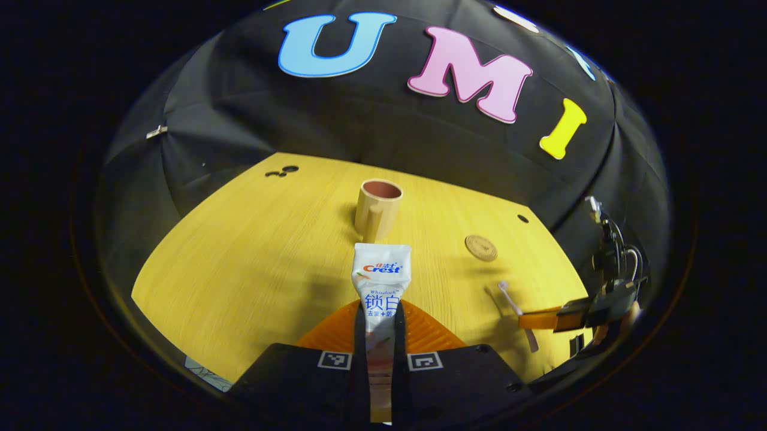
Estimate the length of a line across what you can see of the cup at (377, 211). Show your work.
True size ≈ 7.0 cm
Edges: (357, 208), (396, 214)
Size in the image = √((396 - 357)² + (214 - 208)²) = 39 px
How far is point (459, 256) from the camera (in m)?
0.37
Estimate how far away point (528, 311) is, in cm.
26.2
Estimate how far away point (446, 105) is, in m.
0.44
